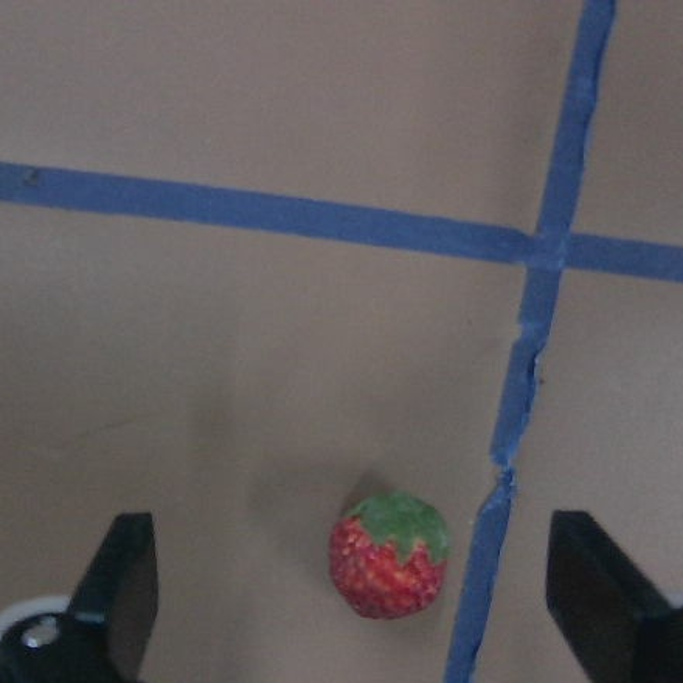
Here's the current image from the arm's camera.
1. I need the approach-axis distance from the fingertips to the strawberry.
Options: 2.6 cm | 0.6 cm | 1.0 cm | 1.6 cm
2.6 cm
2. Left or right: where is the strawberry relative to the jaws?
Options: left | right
right
